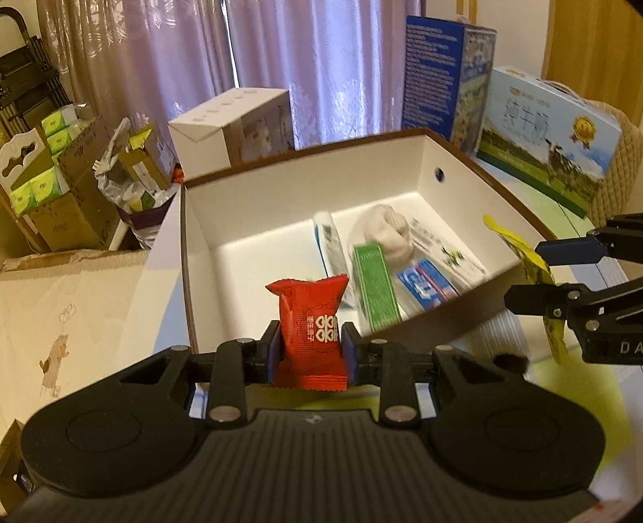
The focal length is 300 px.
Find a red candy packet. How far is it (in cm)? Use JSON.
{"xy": [311, 364], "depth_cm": 14.0}
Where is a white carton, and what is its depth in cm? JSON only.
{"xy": [240, 126], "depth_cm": 40.7}
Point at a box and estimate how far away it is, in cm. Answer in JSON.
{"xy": [449, 57], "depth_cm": 31.4}
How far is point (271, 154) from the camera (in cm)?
50.2
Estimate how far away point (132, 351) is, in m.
0.299
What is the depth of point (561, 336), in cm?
12.0
